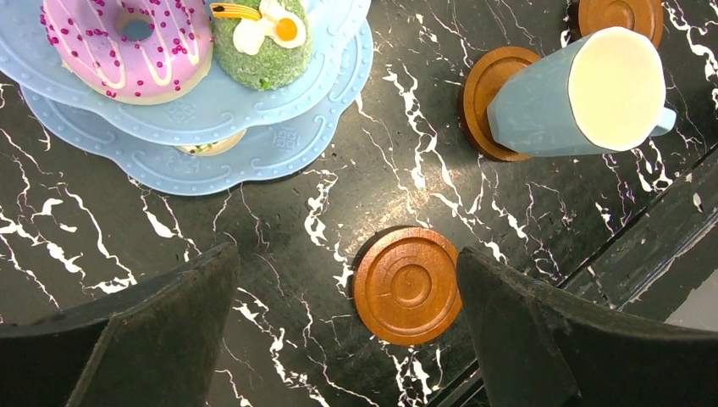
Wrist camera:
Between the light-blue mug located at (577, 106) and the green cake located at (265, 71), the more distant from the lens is the light-blue mug.
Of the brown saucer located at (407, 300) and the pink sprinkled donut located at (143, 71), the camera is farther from the brown saucer.
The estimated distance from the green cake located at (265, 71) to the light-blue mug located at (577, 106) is 19.9 cm.
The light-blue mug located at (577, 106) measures 7.8 cm across.
